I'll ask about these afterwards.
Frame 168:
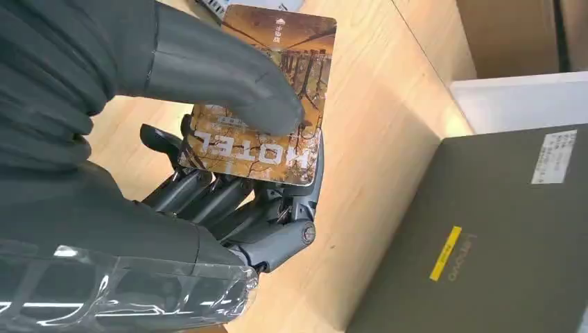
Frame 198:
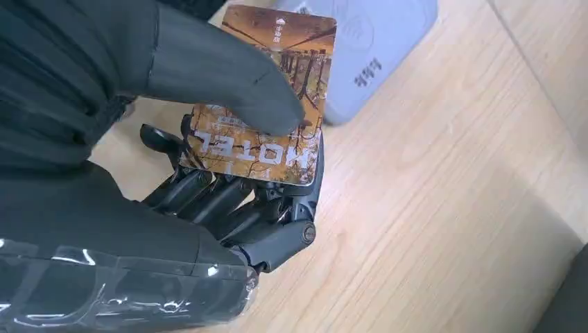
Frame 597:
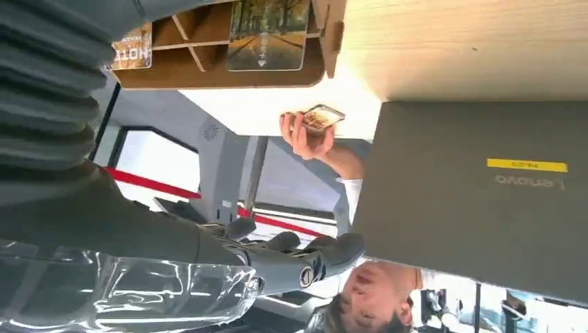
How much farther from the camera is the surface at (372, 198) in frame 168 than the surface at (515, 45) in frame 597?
0.134 m
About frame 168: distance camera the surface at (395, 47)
0.428 m
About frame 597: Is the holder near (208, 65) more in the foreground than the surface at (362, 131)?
Yes
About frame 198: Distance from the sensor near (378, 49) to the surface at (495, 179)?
0.209 m
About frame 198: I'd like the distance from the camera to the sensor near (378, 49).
0.194 m
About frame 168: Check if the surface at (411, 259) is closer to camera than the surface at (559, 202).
No
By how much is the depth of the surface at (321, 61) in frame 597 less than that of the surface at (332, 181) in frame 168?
0.198 m
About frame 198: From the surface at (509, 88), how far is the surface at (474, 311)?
0.235 m
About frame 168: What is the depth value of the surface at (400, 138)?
0.476 m
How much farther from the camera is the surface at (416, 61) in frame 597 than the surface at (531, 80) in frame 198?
0.071 m
